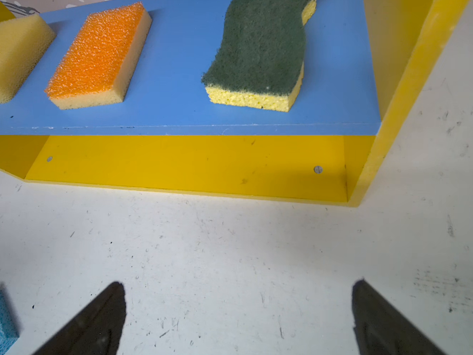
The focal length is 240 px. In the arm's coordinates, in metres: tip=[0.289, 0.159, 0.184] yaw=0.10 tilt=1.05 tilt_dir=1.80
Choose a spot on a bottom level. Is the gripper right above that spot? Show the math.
Bottom level: at (186, 163)
Spot straight below the gripper: (277, 312)
Offset right in the picture: about -0.113 m
Offset up in the picture: about 0.165 m
Picture right, in the arm's axes = (cos(yaw), sin(yaw)) = (cos(0.10), sin(0.10)) = (0.995, 0.100)
Picture up, in the arm's axes = (-sin(yaw), cos(yaw)) = (-0.100, 0.995)
Move = offset right * picture right + offset up * picture up = -0.113 * (0.995, 0.100) + 0.165 * (-0.100, 0.995) = (-0.129, 0.153) m
New position = tip + move = (0.289, 0.159) + (-0.129, 0.153) = (0.160, 0.312) m
Distance to move = sqrt((-0.129)^2 + 0.153^2) = 0.200 m
Lined up (within 0.02 m)? 0.200 >= 0.02, so no
